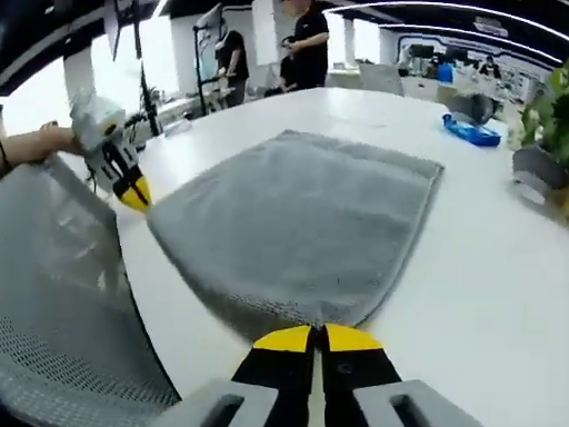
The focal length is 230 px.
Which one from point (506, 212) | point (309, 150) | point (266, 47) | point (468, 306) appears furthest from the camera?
point (266, 47)

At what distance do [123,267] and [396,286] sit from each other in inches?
11.88

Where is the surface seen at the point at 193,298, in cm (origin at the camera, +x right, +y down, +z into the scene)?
(-8.3, 7.5, 19.0)

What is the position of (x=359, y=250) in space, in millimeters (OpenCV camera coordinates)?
(68, 34, 204)

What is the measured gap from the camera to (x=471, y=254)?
17.3cm

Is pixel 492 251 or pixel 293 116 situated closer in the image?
pixel 492 251

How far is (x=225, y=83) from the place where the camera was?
230.0cm

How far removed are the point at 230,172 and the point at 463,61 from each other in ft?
21.05

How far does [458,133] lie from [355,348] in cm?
60.0

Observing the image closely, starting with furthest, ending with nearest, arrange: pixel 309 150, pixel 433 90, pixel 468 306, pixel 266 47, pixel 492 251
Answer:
pixel 266 47, pixel 433 90, pixel 309 150, pixel 492 251, pixel 468 306

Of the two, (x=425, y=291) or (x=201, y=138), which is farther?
(x=201, y=138)

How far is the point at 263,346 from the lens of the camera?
0.260ft

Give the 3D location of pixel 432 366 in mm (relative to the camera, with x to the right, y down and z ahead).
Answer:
(95, 102, 107)

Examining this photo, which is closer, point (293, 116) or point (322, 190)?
point (322, 190)

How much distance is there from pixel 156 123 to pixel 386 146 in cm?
111.0

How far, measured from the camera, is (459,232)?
0.20 meters

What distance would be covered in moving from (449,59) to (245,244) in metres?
6.53

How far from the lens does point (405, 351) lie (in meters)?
0.12

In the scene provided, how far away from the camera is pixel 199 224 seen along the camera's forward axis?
277 millimetres

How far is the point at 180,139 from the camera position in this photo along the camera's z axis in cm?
67.6

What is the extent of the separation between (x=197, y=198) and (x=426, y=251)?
0.30 meters

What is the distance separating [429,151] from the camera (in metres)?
0.37

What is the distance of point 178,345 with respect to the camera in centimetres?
15.3
